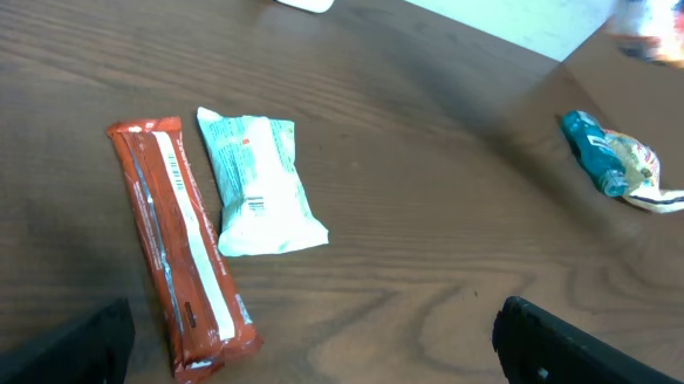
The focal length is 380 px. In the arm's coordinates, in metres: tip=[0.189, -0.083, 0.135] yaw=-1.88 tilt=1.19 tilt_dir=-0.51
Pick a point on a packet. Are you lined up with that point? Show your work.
Packet: pixel (213, 336)
Spot straight below the gripper: below the image
Offset right in the image ~ 0.005 m
Offset up in the image ~ 0.033 m
Image right, in the arm's axes = (cos(yaw), sin(yaw)) = (cos(-1.88), sin(-1.88)) = (-0.304, -0.953)
Image up, in the arm's axes = (-sin(yaw), cos(yaw)) = (0.953, -0.304)
Move = offset right * image right + offset up * image up = 0.005 * (-0.304, -0.953) + 0.033 * (0.953, -0.304) = (0.030, -0.015) m
Goal = tip + move = (0.189, -0.083) + (0.030, -0.015) = (0.219, -0.098) m
Distance to move = sqrt(0.030**2 + (-0.015)**2) = 0.034 m
Lined up (within 0.02 m)? 0.034 >= 0.02, so no
